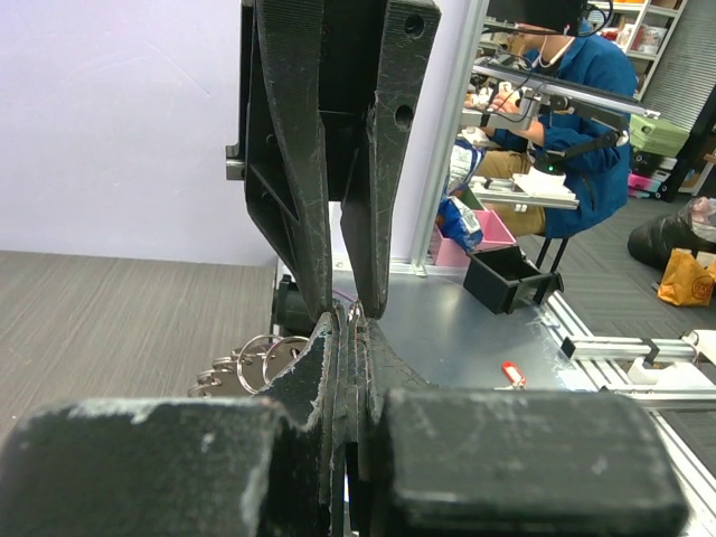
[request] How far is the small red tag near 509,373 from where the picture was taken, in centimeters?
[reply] approximately 69.1 cm
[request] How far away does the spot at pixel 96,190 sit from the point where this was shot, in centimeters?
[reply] approximately 78.5 cm
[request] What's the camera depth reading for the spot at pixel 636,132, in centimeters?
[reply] approximately 407.5 cm
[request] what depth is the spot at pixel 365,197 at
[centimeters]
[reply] approximately 17.9 cm
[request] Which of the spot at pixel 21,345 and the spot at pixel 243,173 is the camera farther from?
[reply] the spot at pixel 21,345
